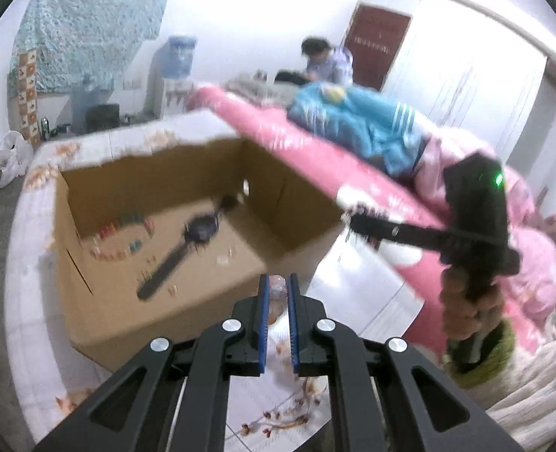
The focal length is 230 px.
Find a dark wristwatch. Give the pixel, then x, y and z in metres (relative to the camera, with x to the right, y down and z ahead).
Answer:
(201,228), at (-0.110, 0.003, 0.320)

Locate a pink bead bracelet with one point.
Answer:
[275, 303]

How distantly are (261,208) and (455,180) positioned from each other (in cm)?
29.4

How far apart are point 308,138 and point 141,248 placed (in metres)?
0.589

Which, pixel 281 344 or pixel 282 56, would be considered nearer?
pixel 281 344

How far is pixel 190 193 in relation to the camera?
1.178 feet

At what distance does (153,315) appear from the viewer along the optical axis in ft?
0.730

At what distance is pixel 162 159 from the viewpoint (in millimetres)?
284

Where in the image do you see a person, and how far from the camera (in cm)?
(325,61), 149.6 cm

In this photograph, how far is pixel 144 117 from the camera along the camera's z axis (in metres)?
1.636

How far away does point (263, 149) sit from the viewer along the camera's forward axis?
0.345 m

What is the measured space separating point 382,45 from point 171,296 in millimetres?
3216

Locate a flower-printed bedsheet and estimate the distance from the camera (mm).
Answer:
(357, 294), 329 mm

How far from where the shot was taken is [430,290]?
0.349 metres

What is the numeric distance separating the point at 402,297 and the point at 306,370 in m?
0.341

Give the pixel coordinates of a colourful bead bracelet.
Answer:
[120, 235]

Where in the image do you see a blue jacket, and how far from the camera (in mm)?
(368, 123), 687 mm

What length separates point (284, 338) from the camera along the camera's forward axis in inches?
10.02

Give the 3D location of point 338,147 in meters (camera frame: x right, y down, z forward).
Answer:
(0.199, -0.257, 0.718)

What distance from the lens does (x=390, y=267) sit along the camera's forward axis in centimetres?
38.2

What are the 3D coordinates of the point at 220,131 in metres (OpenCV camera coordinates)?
(-0.156, -0.256, 0.581)

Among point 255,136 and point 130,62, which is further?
point 130,62
